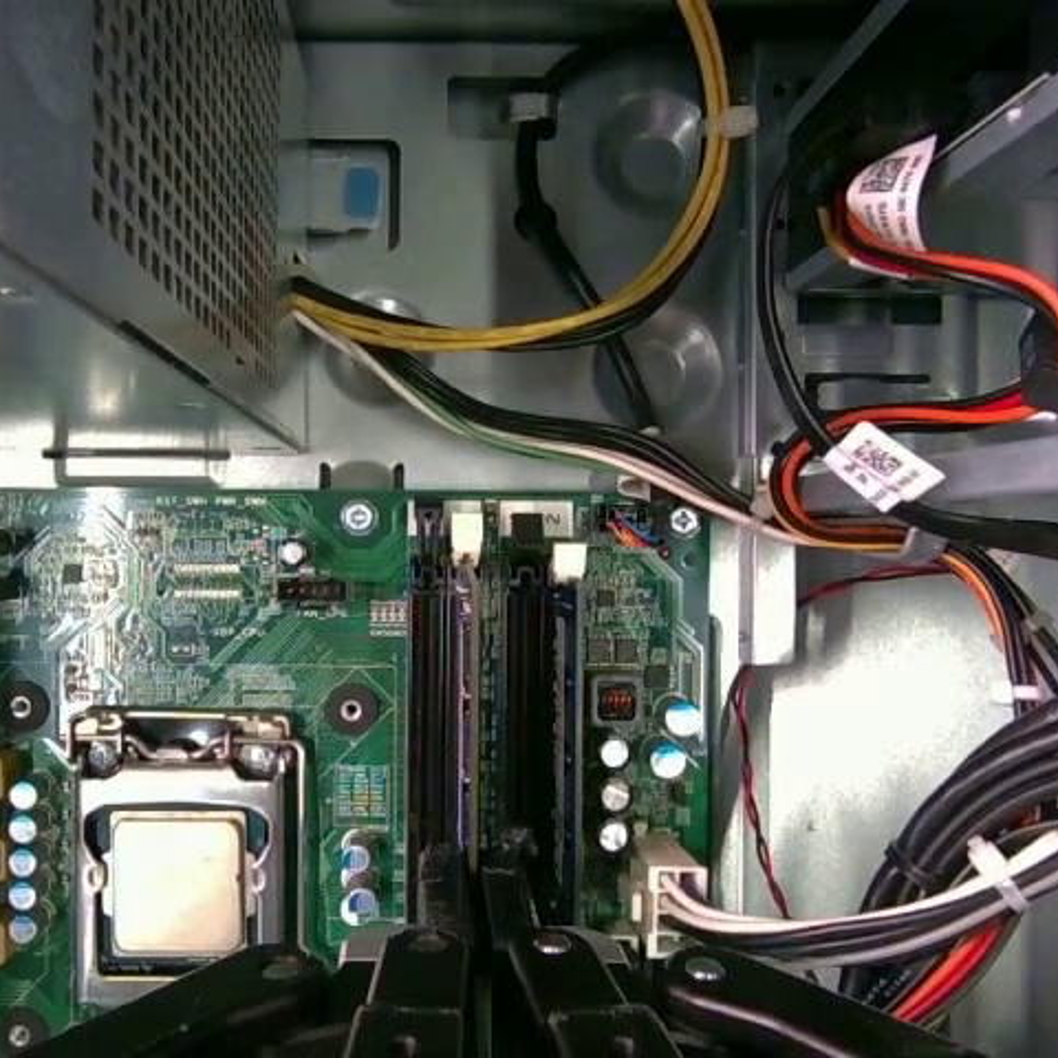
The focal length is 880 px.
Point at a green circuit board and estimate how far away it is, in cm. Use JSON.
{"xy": [144, 600], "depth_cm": 19.7}
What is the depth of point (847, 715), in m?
0.210
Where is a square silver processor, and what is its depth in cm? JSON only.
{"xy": [179, 865], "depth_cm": 19.1}
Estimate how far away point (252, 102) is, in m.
0.143
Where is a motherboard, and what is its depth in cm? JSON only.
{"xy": [60, 748], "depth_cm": 19.6}
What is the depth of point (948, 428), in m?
0.144
